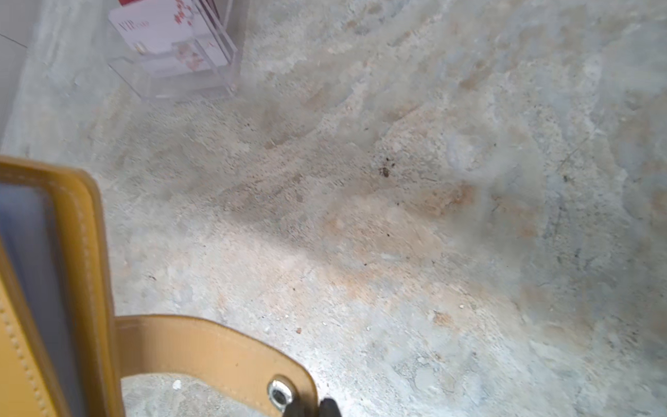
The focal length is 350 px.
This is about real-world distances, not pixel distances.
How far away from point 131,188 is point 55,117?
0.17m

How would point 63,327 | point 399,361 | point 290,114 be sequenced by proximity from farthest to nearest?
point 290,114 → point 399,361 → point 63,327

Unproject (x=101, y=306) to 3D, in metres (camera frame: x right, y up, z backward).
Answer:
(-0.058, -0.023, -0.080)

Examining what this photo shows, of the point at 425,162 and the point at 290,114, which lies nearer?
the point at 425,162

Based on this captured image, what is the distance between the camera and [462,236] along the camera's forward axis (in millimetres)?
192

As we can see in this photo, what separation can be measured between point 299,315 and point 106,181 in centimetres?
24.8

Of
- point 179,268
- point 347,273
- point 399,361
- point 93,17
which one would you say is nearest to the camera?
point 399,361

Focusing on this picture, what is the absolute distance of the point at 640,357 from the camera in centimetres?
15.8

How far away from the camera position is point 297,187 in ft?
0.78

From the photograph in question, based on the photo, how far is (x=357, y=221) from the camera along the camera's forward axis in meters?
0.22

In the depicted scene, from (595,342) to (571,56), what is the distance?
0.13 meters

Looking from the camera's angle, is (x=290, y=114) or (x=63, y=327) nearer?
(x=63, y=327)

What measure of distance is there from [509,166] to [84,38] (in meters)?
0.45

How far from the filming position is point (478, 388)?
0.18 m

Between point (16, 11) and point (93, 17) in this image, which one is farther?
point (16, 11)

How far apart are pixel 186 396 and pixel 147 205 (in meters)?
0.15

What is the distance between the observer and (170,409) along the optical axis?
0.26m

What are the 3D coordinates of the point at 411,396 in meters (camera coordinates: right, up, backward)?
(0.041, -0.095, -0.188)

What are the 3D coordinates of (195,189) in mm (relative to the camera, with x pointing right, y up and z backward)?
(-115, 14, -277)

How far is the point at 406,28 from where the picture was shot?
22.3cm

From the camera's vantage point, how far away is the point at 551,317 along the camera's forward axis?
17.2 cm

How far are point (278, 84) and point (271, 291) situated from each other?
0.14 metres

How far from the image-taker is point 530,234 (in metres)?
0.18
